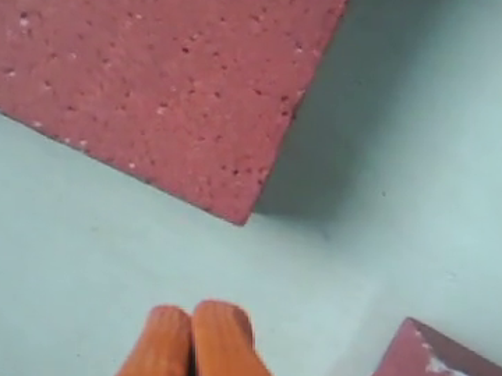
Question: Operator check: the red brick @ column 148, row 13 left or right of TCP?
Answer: left

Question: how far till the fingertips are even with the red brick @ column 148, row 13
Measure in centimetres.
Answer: 10.4 centimetres

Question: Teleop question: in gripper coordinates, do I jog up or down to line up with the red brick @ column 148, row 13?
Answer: up

